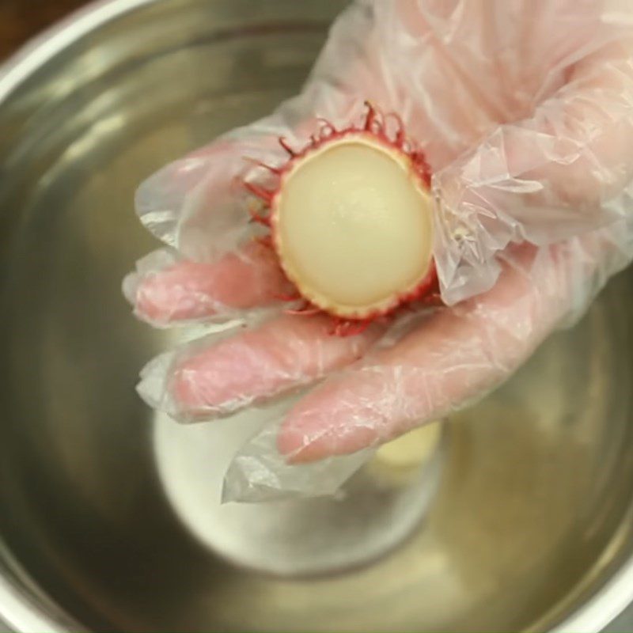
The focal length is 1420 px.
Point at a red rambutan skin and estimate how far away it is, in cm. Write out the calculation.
Pixel: (295, 160)
Opposite edges: (328, 122), (361, 331)
Size in the image = sqrt((361 - 328)**2 + (331 - 122)**2) = 212 px
Real size ~ 4.3 cm
Depth = focal length * real size / size in the image = 1420 * 4.3 / 212 = 28.8 cm
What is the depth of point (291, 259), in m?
0.280
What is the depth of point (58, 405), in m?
0.325
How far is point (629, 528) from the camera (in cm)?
29.7
